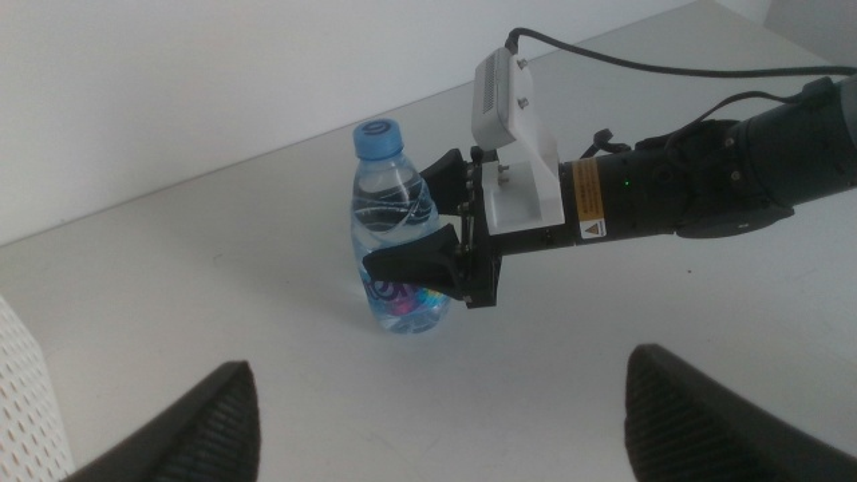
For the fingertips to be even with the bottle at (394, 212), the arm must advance 27 cm.
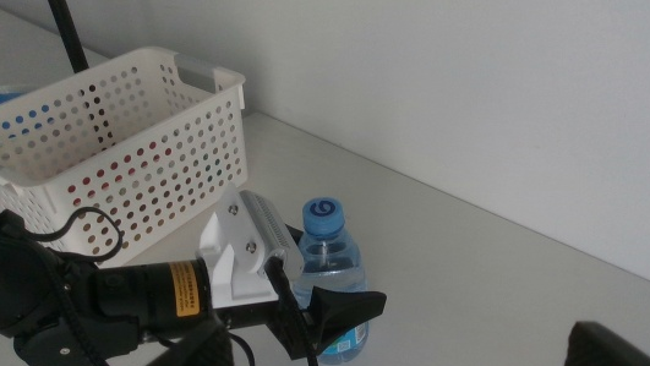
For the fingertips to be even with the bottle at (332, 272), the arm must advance 29 cm.
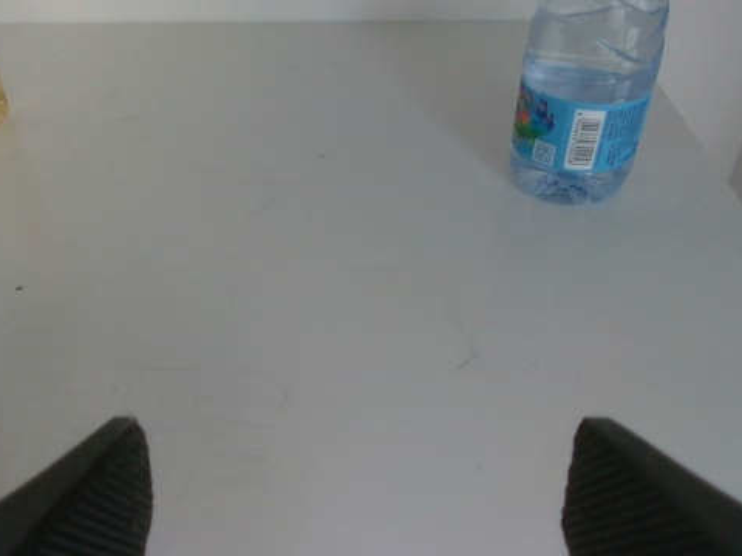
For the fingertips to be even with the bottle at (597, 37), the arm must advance 23 cm.
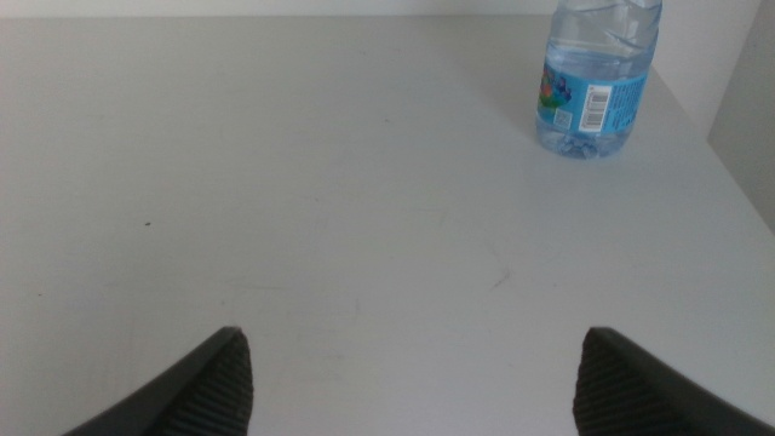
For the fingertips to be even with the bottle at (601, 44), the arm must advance 24 cm.
